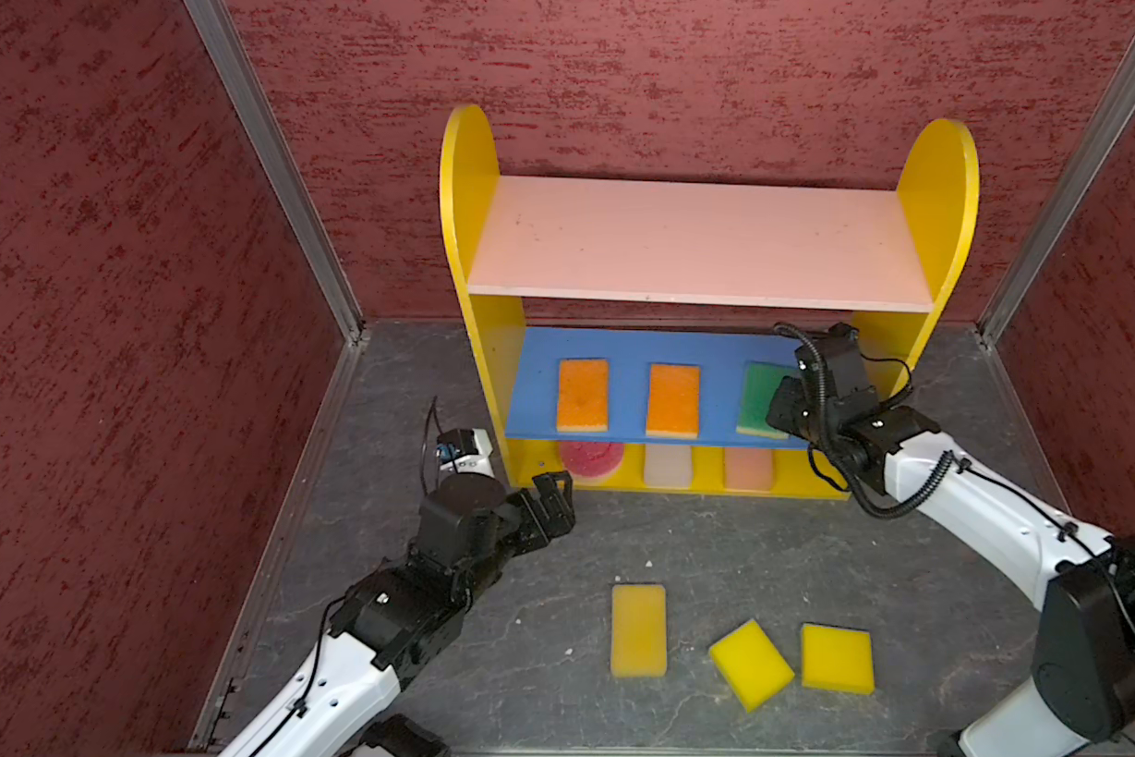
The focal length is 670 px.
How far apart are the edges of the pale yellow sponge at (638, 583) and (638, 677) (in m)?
0.117
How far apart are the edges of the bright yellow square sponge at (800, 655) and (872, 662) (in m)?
0.091
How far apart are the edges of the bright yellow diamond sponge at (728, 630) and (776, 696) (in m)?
0.093
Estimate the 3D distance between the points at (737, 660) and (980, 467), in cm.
42.3
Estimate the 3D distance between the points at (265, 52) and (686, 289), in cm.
68.1
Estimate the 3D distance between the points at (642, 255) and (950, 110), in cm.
54.5
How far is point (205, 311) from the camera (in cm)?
85.8
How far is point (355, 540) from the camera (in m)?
0.963
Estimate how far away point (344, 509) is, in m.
0.990
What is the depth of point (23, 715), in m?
0.607
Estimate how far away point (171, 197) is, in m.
0.798
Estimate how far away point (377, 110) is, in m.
0.955
